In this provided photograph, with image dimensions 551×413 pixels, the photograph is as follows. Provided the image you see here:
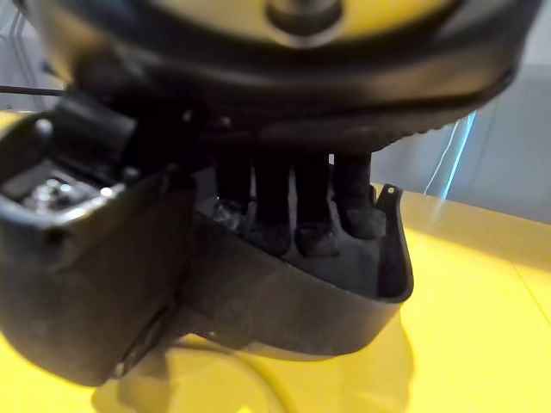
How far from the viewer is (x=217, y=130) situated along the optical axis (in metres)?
0.061

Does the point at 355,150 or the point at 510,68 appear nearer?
the point at 510,68

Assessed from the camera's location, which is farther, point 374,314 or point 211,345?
point 211,345

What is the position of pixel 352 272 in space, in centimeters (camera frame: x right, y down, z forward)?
(3.4, 2.8, 12.6)

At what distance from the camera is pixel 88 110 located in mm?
46

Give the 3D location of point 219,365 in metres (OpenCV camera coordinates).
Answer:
(-0.029, 0.068, 0.118)

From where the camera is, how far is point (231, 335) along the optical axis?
0.264 ft

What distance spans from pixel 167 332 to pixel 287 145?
0.199 feet

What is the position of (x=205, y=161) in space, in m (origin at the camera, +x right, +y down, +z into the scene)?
(-0.020, -0.014, 0.067)

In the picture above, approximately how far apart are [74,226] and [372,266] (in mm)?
123

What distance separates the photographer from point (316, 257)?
9.9 centimetres

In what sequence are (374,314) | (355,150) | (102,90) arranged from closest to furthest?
(102,90), (355,150), (374,314)

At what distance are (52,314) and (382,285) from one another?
123 millimetres

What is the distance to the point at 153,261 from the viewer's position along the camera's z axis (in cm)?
5.5

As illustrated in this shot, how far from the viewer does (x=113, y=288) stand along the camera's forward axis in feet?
0.157

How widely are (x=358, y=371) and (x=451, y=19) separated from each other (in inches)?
5.19

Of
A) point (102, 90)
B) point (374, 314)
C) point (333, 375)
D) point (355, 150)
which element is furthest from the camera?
point (333, 375)

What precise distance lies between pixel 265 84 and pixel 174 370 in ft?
0.407

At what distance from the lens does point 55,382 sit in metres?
0.106

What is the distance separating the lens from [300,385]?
4.45 inches

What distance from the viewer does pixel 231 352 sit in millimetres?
123

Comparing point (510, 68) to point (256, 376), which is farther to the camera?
point (256, 376)

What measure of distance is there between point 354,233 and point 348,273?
30 mm
